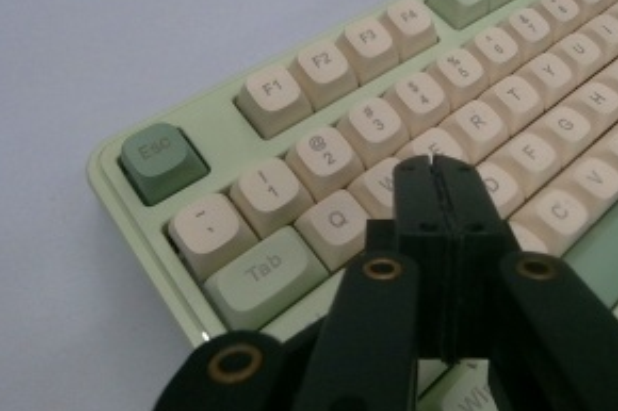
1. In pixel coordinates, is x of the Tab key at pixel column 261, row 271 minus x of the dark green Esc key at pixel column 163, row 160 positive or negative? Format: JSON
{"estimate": "positive"}
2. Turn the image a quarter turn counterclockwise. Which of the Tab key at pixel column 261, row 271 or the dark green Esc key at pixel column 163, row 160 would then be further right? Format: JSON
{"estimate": "the Tab key"}
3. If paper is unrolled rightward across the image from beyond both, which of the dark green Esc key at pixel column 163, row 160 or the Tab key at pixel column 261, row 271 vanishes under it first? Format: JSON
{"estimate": "the dark green Esc key"}
